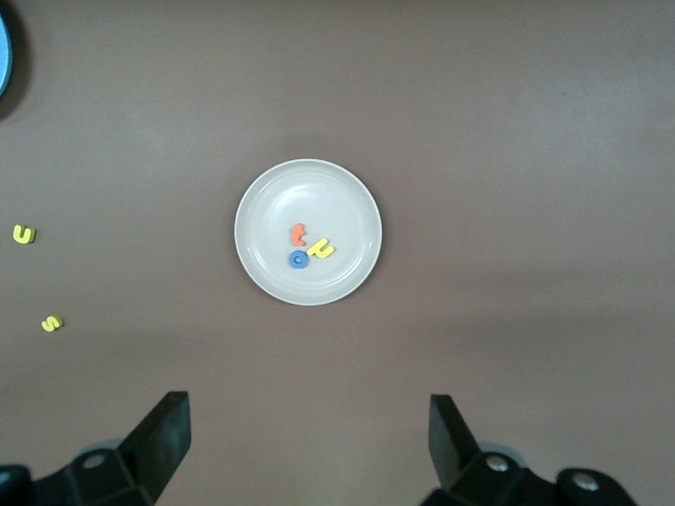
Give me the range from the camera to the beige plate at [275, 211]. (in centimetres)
Around 56.5 centimetres
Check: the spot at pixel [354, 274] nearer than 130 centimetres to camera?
Yes
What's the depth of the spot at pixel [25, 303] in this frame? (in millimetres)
Around 600 millimetres
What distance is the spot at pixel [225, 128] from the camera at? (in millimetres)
Around 553 millimetres
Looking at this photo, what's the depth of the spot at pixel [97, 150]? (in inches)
Around 22.1 inches
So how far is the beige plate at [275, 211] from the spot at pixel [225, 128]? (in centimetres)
Around 13.2 centimetres
